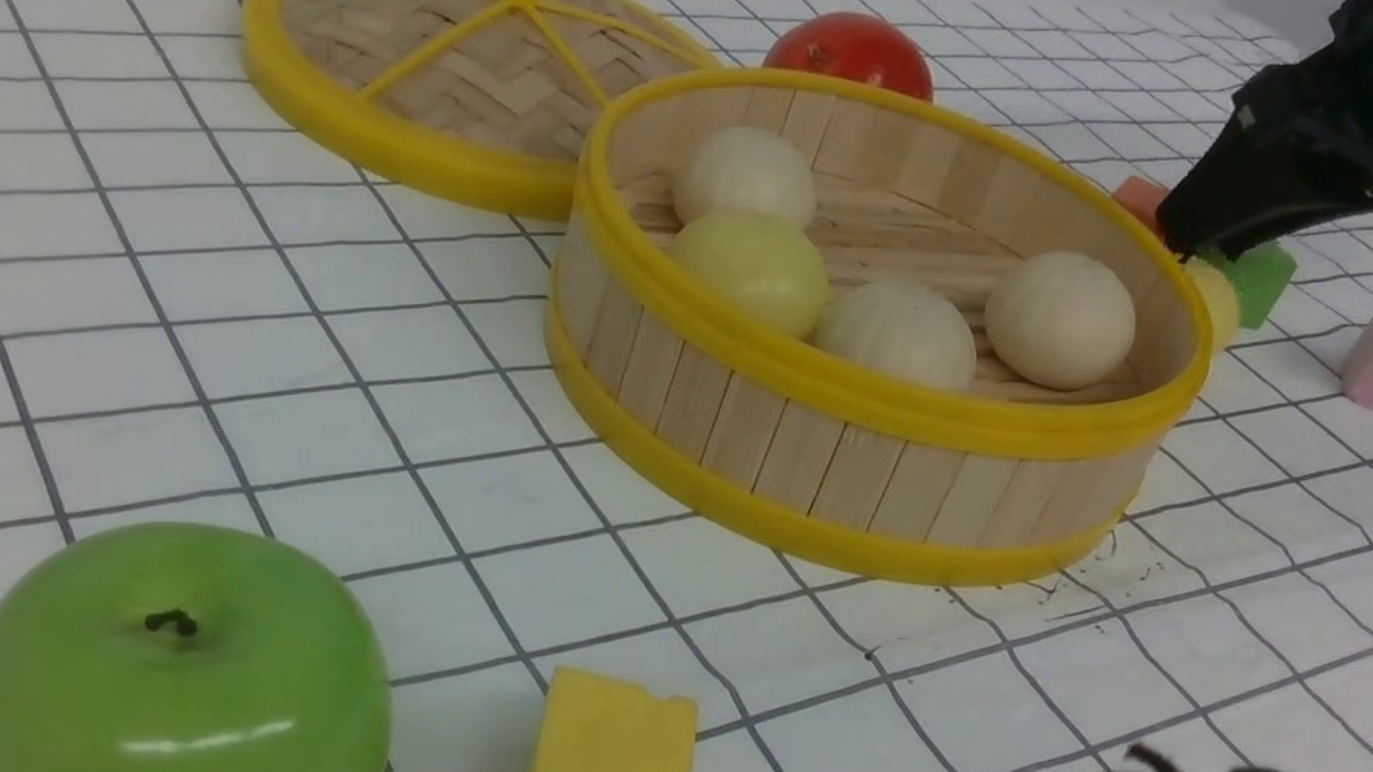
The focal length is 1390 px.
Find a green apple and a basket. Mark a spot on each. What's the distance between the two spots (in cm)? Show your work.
Green apple: at (173, 727), depth ≈ 23.9 cm
Basket: at (915, 484), depth ≈ 40.8 cm
Difference in the image plane ≈ 16.5 cm
Depth difference = 40.8 - 23.9 = 16.9 cm
Straight-line distance = √(difference in the image plane² + depth difference²) = √(16.5² + 16.9²) = 23.6 cm
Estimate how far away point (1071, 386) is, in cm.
48.1
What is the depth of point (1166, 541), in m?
0.49
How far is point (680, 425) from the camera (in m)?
0.42
